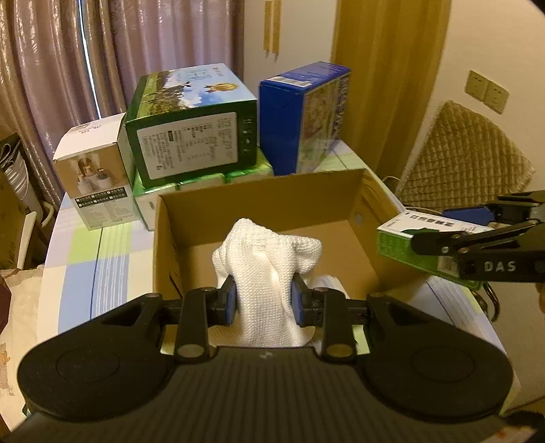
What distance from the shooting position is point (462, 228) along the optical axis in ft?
0.56

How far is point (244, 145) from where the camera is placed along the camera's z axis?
0.40 meters

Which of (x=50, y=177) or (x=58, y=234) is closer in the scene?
(x=58, y=234)

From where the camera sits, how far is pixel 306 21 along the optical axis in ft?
1.96

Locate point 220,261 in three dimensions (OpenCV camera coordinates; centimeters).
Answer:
(-2.7, 2.7, 14.9)

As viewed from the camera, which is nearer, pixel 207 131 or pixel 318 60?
pixel 207 131

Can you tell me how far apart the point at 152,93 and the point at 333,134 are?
45.1cm

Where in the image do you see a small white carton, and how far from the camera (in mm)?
(95, 173), 364 mm

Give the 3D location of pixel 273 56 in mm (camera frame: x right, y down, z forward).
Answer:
(27, -633, 866)

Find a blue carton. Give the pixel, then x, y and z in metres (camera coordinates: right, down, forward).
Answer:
[302, 115], at (0.065, -0.177, 0.420)

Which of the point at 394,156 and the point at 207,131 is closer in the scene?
the point at 207,131

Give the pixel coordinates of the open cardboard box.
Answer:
(258, 201)

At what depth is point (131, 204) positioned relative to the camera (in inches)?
17.29

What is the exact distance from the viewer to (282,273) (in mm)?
140

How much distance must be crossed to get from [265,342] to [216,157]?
0.33 meters

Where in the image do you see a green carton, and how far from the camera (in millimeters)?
(191,136), 359 millimeters

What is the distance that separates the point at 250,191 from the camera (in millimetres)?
375

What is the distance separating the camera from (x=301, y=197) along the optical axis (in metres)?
0.41

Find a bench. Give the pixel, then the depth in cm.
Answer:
[85, 258], 39.7 cm

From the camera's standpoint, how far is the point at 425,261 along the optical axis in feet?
0.59

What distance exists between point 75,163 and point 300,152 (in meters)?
0.42

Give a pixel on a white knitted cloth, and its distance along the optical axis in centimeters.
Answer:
[268, 269], 14.2 centimeters

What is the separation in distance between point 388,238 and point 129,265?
0.41m
